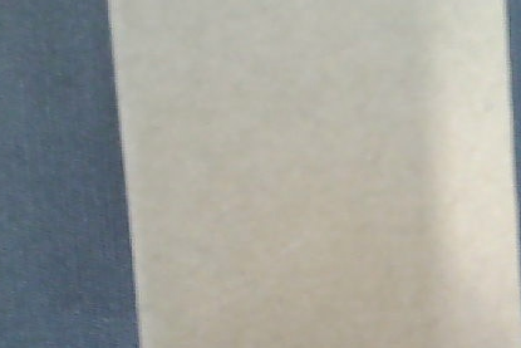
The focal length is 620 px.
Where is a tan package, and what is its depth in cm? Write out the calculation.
Location: (318, 127)
Edge pixels: (137, 281), (518, 259)
Span in the image = √((518 − 137)² + (281 − 259)²) = 382 px
Physical span ≈ 4.9 cm
Distance = focal length × physical span / span in the image = 620 × 4.9 / 382 = 8.0 cm
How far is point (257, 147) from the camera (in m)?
0.079
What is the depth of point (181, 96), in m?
0.079
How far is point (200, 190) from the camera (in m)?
0.080
